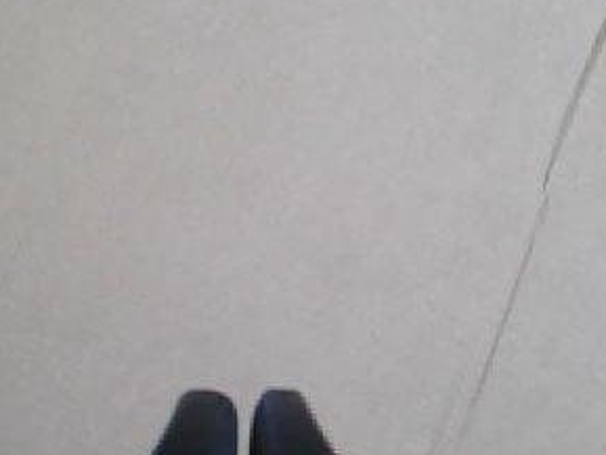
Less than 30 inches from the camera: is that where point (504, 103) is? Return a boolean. True
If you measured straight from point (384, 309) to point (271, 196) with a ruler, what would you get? Approx. 1.9 inches
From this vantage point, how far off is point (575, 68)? Approx. 13.3 inches
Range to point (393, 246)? Approx. 12.2 inches
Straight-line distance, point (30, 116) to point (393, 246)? Approx. 4.7 inches
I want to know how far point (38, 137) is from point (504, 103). Approx. 5.8 inches
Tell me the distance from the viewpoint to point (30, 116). Approx. 12.5 inches
